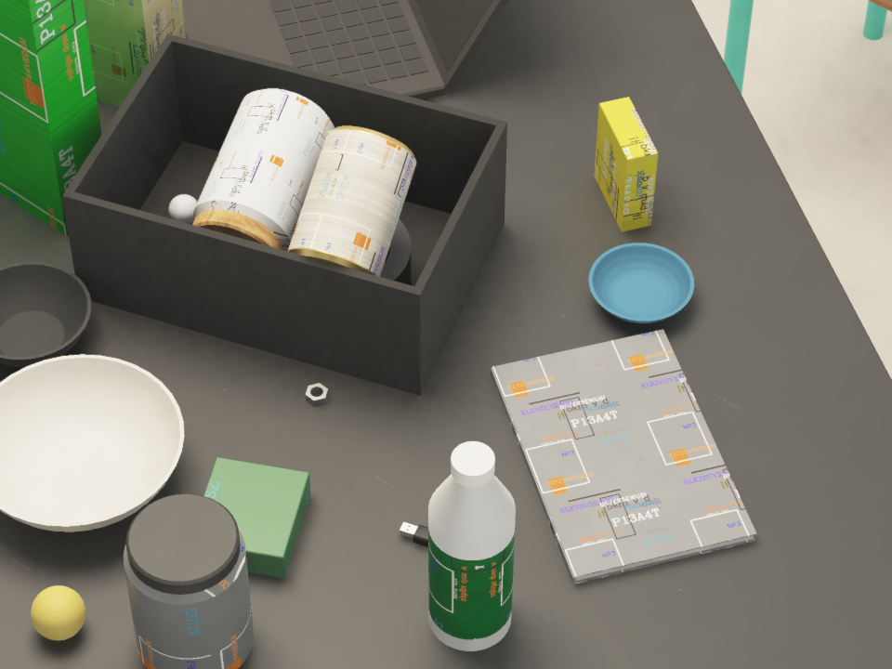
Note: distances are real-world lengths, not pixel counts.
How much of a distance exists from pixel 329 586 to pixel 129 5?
1.795 feet

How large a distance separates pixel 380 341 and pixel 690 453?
257 millimetres

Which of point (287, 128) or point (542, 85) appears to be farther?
point (542, 85)

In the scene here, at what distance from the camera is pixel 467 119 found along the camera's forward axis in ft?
6.72

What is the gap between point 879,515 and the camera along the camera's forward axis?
6.357 ft

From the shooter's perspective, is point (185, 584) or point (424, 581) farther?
point (424, 581)

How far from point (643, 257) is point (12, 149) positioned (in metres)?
0.53

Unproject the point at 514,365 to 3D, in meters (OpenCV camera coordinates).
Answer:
(0.054, 0.025, 2.022)

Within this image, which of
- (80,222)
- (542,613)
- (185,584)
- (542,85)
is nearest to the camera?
(185,584)

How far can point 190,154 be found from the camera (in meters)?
2.19

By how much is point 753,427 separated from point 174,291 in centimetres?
47.3

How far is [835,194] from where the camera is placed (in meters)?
3.30

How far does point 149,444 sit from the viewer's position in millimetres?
1964

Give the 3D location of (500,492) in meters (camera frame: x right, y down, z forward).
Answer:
(0.038, 0.110, 1.756)

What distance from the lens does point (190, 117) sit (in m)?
2.17

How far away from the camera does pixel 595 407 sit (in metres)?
1.99

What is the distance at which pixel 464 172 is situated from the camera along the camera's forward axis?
2.10 m
